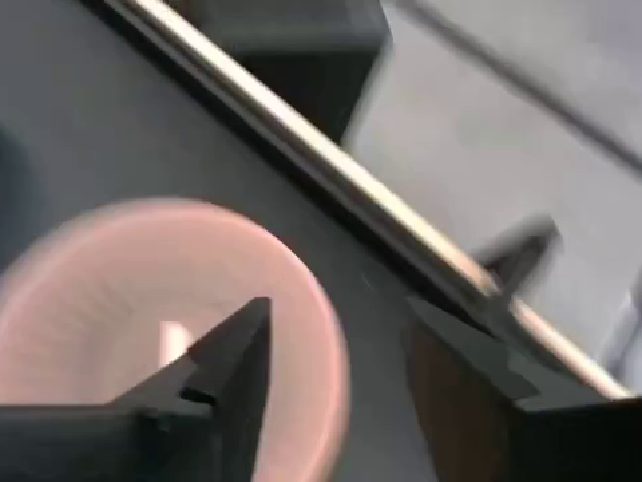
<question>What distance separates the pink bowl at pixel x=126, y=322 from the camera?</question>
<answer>The pink bowl at pixel x=126, y=322 sits about 26 cm away.</answer>
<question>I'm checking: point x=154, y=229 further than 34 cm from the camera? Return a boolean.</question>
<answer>False</answer>
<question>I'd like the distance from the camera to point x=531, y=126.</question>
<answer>145 cm, roughly.</answer>
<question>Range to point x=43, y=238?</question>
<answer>The camera is 27 cm from point x=43, y=238.</answer>
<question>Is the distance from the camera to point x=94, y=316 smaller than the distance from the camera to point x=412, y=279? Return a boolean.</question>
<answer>True</answer>
